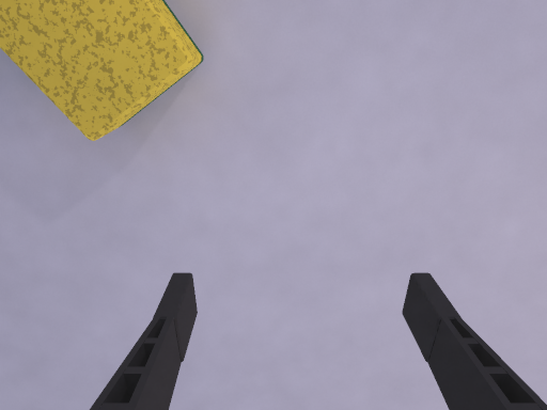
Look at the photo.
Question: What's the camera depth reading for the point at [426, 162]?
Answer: Roughly 20.3 centimeters.

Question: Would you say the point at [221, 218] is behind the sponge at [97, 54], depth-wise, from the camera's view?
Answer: Yep.

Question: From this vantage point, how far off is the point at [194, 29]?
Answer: Roughly 16.5 centimeters.

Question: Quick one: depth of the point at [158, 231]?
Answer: Roughly 21.6 centimeters.

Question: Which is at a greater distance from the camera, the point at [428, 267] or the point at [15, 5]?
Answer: The point at [428, 267].

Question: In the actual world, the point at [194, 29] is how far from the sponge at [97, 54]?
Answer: Roughly 5.2 centimeters.

